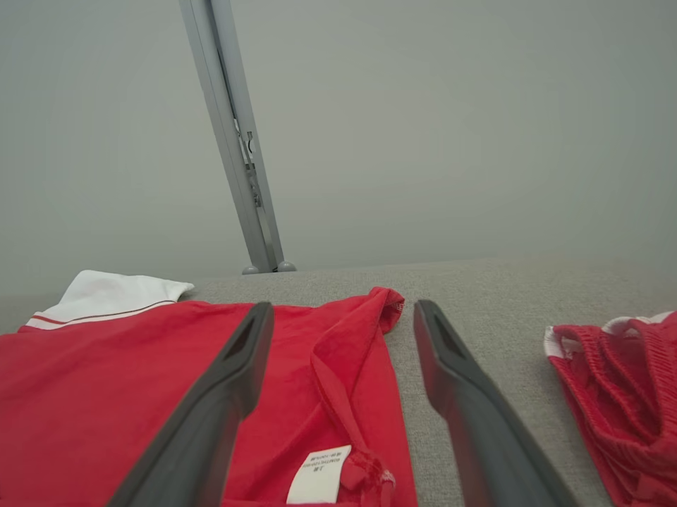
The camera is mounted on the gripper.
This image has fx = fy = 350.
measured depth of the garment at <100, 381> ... 26.2cm.
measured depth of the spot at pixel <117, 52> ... 60.0cm.
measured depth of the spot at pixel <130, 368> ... 27.2cm.
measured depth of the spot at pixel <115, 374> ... 26.8cm.
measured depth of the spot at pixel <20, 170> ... 70.2cm.
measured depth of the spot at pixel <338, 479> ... 15.4cm.
